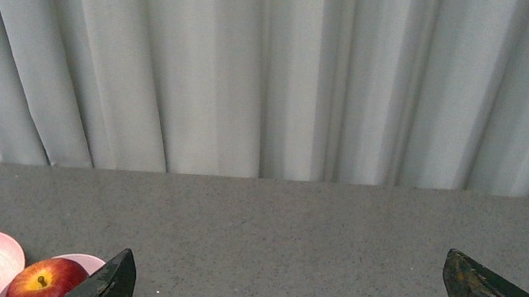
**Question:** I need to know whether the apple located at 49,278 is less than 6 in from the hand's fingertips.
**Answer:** no

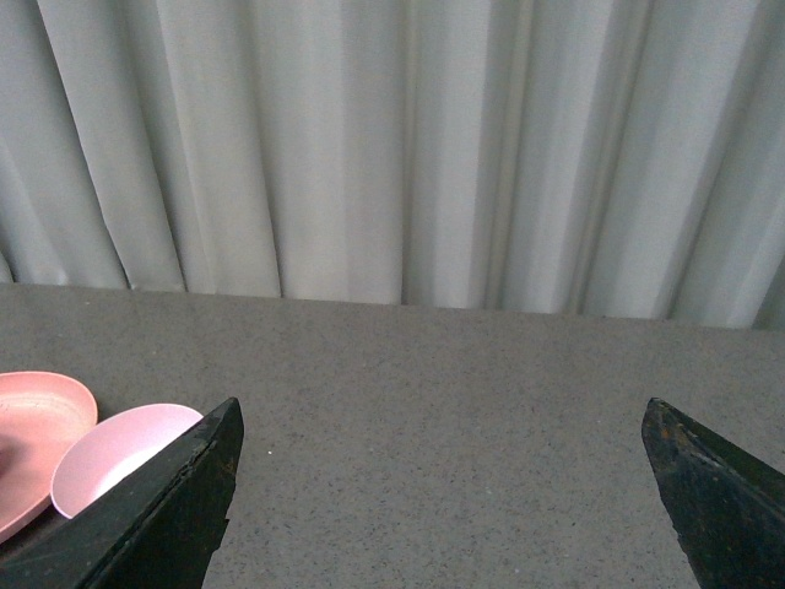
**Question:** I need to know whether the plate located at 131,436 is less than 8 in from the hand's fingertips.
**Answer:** no

